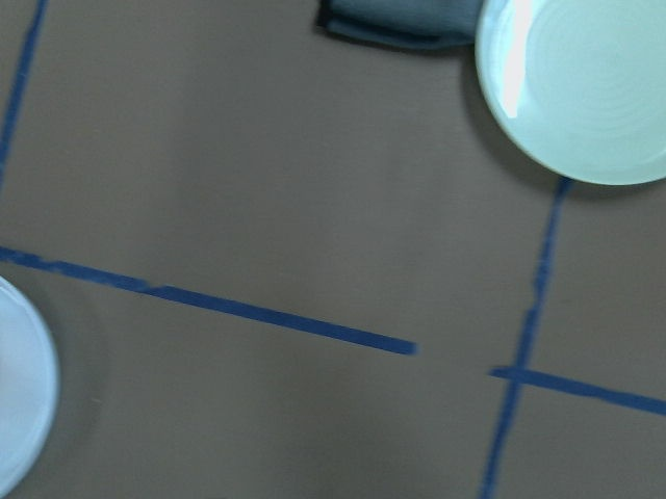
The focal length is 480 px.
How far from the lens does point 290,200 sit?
0.340 meters

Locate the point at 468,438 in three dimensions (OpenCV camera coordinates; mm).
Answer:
(93, 132, 333)

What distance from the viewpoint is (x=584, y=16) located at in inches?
13.32

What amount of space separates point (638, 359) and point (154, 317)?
339 mm

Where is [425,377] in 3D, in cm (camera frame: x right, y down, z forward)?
(6.3, 9.1, 33.5)

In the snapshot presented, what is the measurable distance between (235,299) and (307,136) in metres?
0.126

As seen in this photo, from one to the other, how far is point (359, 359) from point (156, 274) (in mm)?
155

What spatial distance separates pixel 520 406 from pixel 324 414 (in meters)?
0.136

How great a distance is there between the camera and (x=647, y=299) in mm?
334

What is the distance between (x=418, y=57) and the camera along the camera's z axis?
13.44 inches

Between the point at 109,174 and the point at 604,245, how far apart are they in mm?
353

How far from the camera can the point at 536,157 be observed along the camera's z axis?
0.325 meters

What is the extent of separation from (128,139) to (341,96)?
0.156 m

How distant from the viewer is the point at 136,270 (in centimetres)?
34.2

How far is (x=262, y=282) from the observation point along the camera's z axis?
1.113 ft

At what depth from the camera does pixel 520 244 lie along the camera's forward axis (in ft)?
1.103

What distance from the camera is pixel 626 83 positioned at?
336 mm

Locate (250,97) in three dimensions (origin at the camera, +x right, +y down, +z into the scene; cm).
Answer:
(-6.0, -10.7, 34.3)
